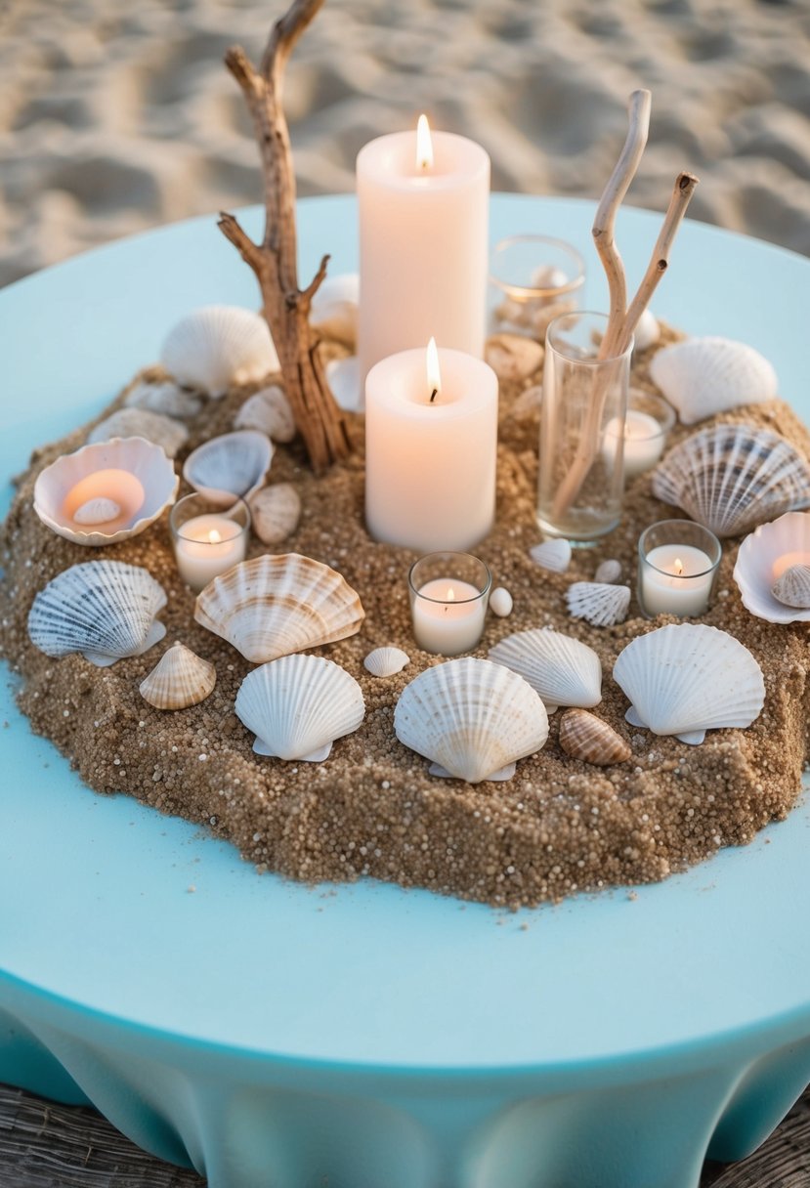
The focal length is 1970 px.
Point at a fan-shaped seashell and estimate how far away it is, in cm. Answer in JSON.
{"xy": [279, 606], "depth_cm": 109.5}
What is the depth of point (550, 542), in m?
1.170
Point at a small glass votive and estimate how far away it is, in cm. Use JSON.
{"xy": [447, 601], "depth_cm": 109.5}
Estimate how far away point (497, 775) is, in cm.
103.9
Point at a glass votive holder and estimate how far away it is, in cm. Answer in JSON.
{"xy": [533, 283], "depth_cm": 134.9}
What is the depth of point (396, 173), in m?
1.199
